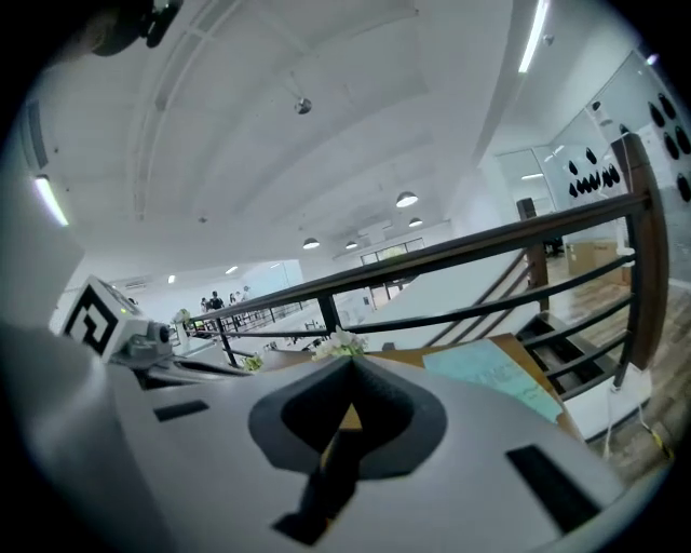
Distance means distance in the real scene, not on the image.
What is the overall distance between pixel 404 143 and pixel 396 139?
0.228 metres

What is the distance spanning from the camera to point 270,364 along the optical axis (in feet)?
1.938

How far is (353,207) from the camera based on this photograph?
4612mm

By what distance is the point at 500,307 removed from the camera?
15.93 inches

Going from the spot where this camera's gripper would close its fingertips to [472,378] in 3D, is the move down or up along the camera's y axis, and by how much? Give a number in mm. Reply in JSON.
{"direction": "down", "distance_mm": 136}

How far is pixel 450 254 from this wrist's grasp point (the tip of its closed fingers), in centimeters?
46.1

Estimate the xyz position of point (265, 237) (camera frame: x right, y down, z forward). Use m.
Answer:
(-2.629, -1.123, 4.522)

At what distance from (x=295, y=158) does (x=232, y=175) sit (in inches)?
51.48

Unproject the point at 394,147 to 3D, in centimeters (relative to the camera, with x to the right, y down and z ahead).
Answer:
(98.1, -290.8, 311.5)

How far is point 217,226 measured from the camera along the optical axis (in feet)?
10.680

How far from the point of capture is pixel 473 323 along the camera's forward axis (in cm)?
162.8

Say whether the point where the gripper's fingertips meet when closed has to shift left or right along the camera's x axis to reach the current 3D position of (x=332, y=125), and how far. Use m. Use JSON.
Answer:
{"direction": "left", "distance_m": 0.357}

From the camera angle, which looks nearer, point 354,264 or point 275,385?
point 275,385

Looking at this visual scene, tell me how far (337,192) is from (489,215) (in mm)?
3586

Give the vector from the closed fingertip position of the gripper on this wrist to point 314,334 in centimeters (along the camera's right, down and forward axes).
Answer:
(-16.9, 23.3, 62.7)

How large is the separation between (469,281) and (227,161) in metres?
4.264

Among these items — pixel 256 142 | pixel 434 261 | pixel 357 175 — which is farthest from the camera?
pixel 357 175

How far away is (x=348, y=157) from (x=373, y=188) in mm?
1149

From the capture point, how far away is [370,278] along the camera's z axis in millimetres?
558

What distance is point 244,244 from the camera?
4.264 m

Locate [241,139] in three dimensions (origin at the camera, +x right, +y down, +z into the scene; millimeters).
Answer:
(-1876, -2282, 1970)

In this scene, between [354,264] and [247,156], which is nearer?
[247,156]

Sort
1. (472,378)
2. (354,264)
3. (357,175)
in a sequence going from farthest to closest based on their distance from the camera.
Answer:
(354,264) → (357,175) → (472,378)

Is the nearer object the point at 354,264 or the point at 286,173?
the point at 286,173

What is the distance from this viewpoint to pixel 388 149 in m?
3.149

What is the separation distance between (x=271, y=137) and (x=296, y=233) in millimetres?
3104

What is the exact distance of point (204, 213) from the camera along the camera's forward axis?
2.783m
